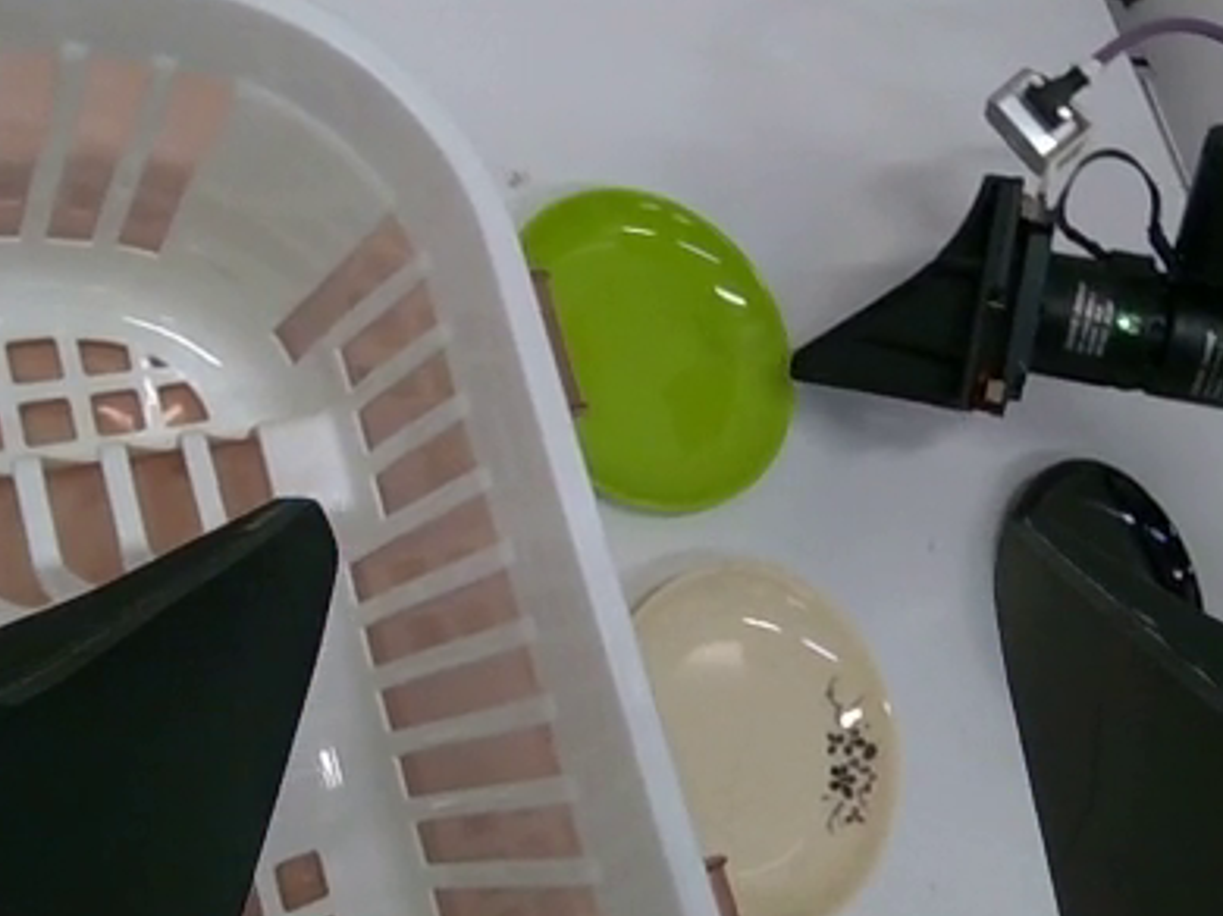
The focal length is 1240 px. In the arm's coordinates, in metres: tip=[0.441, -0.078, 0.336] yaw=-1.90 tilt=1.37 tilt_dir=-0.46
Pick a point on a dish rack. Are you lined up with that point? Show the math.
Dish rack: pixel (95, 258)
Going straight down, the gripper lands at: (160, 806)
Gap right in the image ≈ -0.058 m
Gap up in the image ≈ 0.169 m
Image right, in the arm's axes = (cos(yaw), sin(yaw)) = (cos(-1.90), sin(-1.90)) = (-0.323, -0.946)
Image up, in the arm's axes = (-sin(yaw), cos(yaw)) = (0.946, -0.323)
Move = gap right × image right + gap up × image up = -0.058 × (-0.323, -0.946) + 0.169 × (0.946, -0.323) = (0.179, 0.000) m
New position = tip + move = (0.441, -0.078) + (0.179, 0.000) = (0.620, -0.078) m
Distance to move = √(0.179² + 0.000²) = 0.179 m
Lined up (within 0.02 m)? 0.179 ≥ 0.02, so no
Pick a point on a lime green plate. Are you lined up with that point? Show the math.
Lime green plate: pixel (675, 337)
Going straight down, the gripper lands at: (160, 806)
Gap right in the image ≈ 0.183 m
Gap up in the image ≈ 0.220 m
Image right, in the arm's axes = (cos(yaw), sin(yaw)) = (cos(-1.90), sin(-1.90)) = (-0.323, -0.946)
Image up, in the arm's axes = (-sin(yaw), cos(yaw)) = (0.946, -0.323)
Move = gap right × image right + gap up × image up = 0.183 × (-0.323, -0.946) + 0.220 × (0.946, -0.323) = (0.149, -0.244) m
New position = tip + move = (0.441, -0.078) + (0.149, -0.244) = (0.590, -0.322) m
Distance to move = √(0.149² + (-0.244)²) = 0.286 m
Lined up (within 0.02 m)? 0.286 ≥ 0.02, so no
